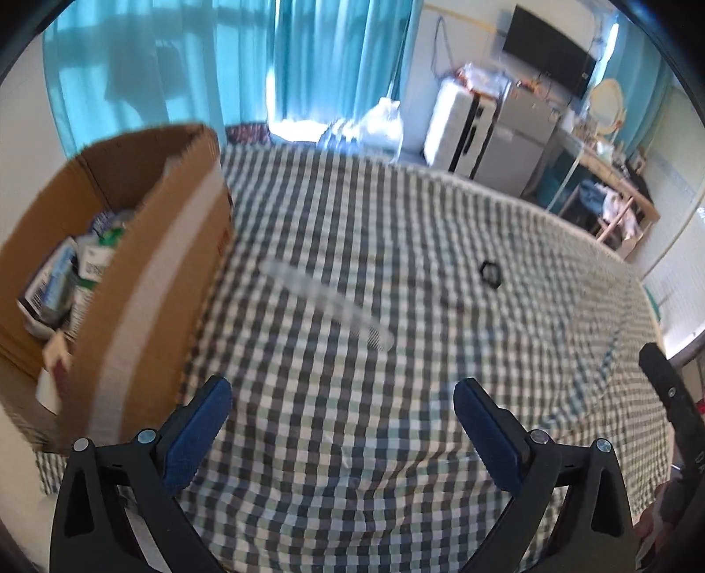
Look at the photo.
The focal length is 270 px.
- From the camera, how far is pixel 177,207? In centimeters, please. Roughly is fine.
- 18 cm
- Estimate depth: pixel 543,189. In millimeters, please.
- 1521 mm
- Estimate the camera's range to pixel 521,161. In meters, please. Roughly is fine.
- 1.26 m
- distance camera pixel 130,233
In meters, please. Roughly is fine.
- 0.13 m
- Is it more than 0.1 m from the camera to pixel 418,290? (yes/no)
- yes
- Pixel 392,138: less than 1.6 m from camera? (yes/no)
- yes
